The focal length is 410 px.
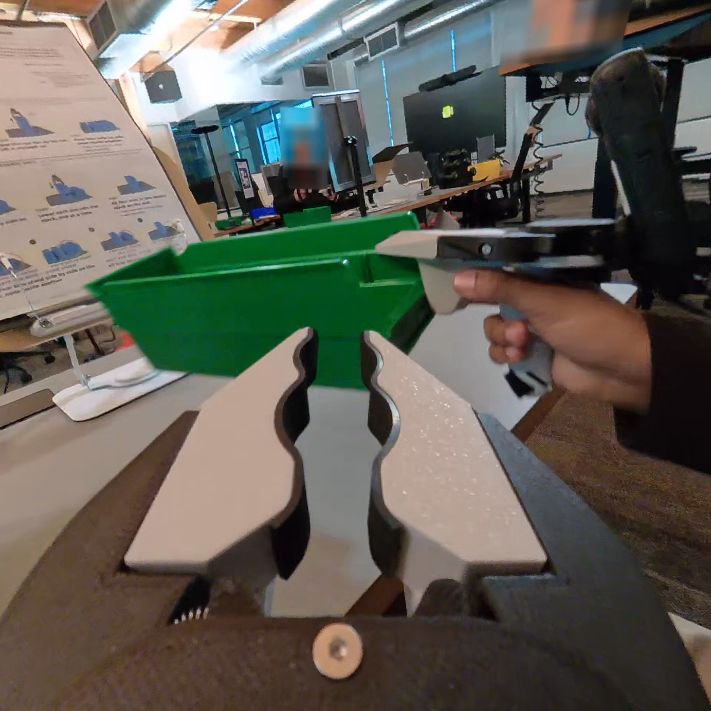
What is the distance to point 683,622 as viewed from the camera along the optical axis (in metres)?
0.306

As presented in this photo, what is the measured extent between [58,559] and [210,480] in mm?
25

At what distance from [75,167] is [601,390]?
26.30 inches

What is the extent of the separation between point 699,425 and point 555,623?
23.8cm

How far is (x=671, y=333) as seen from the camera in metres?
0.238

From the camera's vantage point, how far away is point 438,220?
357.3 centimetres

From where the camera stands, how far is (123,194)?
582 mm

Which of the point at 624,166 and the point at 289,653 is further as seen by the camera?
the point at 624,166

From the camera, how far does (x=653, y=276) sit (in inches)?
9.54

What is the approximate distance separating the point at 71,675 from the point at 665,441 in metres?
0.290

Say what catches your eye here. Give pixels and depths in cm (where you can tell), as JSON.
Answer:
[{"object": "office chair", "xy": [709, 203]}, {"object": "long green bin", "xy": [247, 308], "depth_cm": 29.3}]

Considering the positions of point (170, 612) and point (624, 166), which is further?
point (624, 166)

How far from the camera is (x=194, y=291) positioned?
304 millimetres

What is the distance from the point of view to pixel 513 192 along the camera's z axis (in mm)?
3834

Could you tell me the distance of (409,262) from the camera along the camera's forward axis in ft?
1.050

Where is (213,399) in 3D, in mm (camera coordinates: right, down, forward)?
(-34, 11, 97)

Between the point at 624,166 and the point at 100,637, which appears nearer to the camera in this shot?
the point at 100,637

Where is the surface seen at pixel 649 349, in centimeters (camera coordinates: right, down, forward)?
(16.6, -0.3, 23.9)
